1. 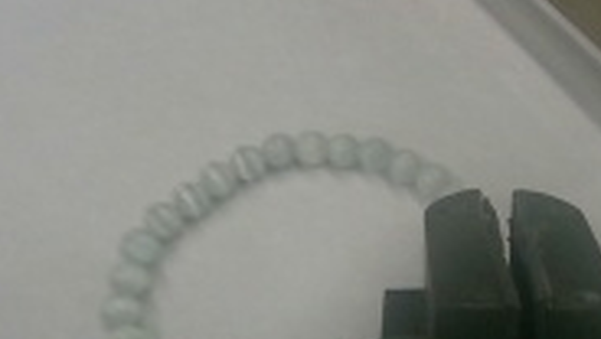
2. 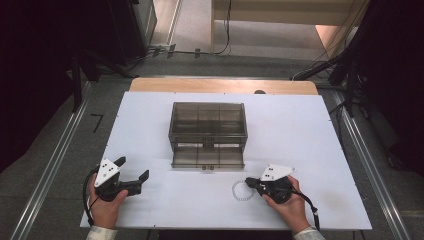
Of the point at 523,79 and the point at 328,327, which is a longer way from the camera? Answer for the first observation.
the point at 523,79
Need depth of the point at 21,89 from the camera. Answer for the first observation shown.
~0.152 meters
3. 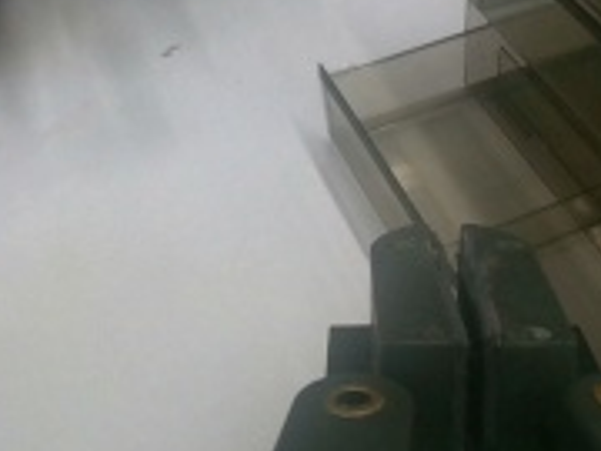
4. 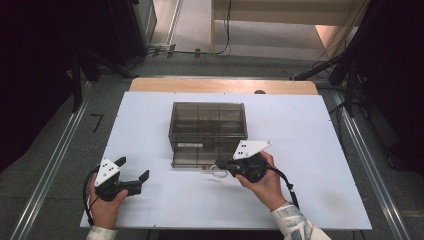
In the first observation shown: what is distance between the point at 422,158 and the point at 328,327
~0.035 meters
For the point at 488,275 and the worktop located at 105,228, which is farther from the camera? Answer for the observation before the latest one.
the worktop located at 105,228
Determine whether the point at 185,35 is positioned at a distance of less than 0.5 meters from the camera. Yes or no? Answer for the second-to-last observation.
yes
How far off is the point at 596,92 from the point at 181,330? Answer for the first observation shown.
~0.084 meters
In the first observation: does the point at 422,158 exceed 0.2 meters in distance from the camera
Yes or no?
no
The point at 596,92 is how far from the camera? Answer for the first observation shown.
~0.127 meters
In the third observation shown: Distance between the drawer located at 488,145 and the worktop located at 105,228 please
~0.134 meters
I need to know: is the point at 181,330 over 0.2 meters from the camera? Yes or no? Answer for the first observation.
no
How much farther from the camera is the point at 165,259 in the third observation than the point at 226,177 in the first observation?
0.113 meters
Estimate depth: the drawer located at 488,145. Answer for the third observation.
~0.248 meters
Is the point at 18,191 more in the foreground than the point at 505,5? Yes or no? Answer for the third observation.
no
